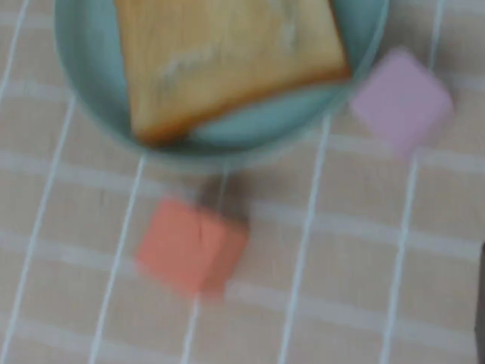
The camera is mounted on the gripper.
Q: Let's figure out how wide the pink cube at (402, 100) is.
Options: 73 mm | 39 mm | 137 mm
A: 39 mm
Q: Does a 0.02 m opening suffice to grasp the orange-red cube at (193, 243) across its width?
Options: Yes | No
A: No
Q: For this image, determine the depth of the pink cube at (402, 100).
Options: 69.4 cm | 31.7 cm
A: 31.7 cm
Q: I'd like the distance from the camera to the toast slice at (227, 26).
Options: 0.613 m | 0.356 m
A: 0.356 m
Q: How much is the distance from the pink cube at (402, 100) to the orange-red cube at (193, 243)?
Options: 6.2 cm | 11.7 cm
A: 11.7 cm
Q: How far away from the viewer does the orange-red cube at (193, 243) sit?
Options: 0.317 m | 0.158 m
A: 0.317 m
